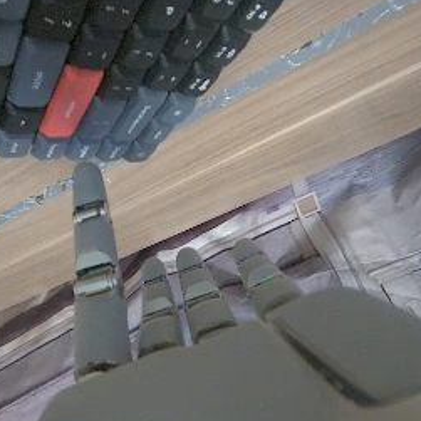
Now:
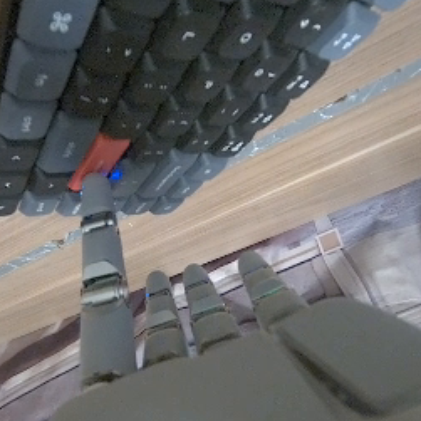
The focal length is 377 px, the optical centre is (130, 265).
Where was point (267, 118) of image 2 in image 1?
[230, 52]
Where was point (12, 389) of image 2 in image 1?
[0, 359]
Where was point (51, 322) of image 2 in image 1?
[36, 293]
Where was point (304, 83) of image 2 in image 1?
[263, 13]
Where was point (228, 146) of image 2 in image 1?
[195, 84]
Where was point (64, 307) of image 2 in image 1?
[49, 276]
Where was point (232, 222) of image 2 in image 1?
[210, 182]
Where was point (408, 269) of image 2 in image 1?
[381, 229]
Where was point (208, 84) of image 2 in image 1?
[170, 10]
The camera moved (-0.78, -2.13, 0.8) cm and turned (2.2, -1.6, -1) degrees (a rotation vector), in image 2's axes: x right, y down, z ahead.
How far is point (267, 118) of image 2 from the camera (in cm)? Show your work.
In image 1: (230, 52)
Lens distortion: small, but non-square pixels can throw off triangulation
Depth ≈ 15.7 cm
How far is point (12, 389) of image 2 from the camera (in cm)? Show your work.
In image 1: (0, 359)
Lens distortion: small, but non-square pixels can throw off triangulation
Depth ≈ 57.3 cm
